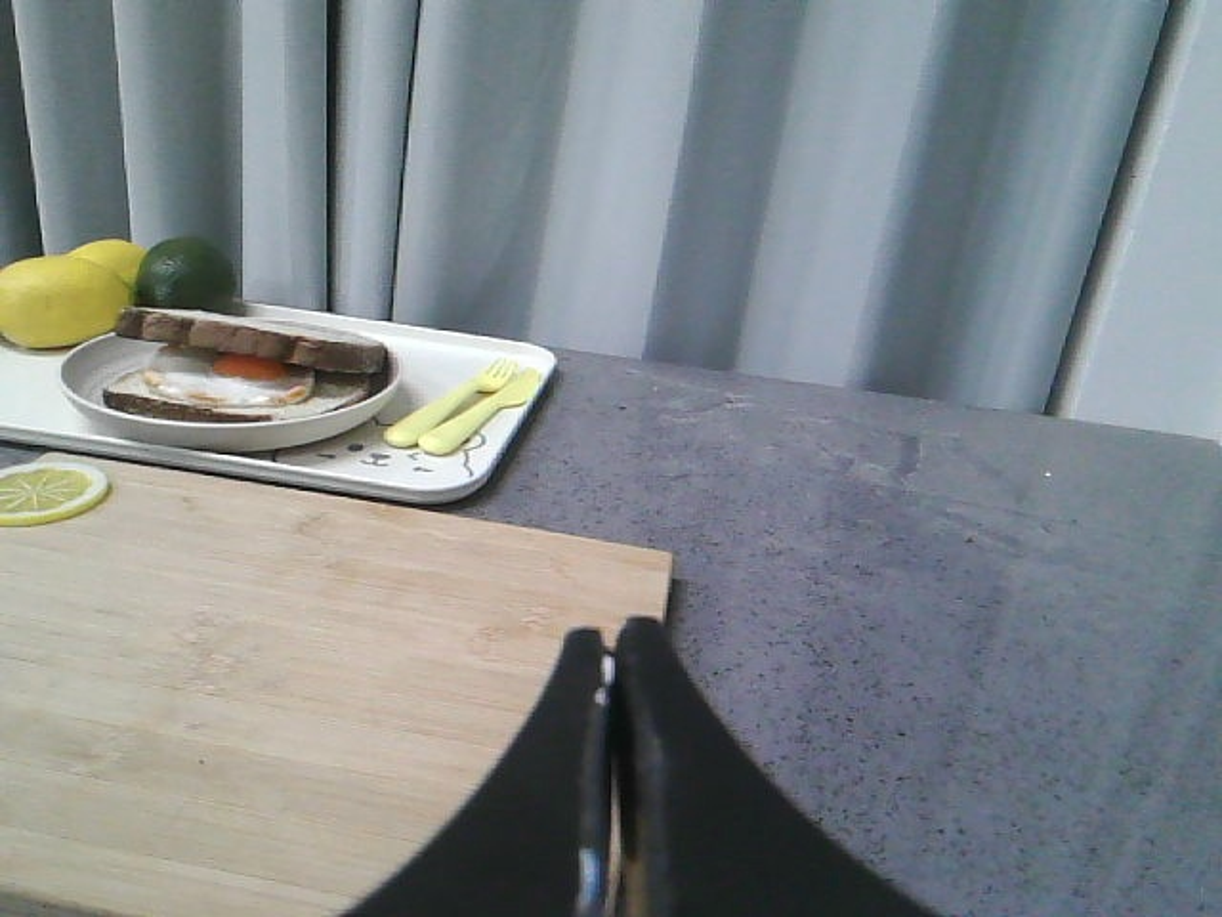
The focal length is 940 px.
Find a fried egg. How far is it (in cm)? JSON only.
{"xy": [197, 377], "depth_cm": 56.2}
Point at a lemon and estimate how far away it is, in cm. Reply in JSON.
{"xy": [41, 491], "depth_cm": 43.9}
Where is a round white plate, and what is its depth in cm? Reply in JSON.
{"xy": [100, 362], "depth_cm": 59.3}
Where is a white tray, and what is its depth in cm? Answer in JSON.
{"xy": [354, 463], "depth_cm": 54.0}
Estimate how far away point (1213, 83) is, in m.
0.64
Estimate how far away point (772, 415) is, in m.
0.69
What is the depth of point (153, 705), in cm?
32.4
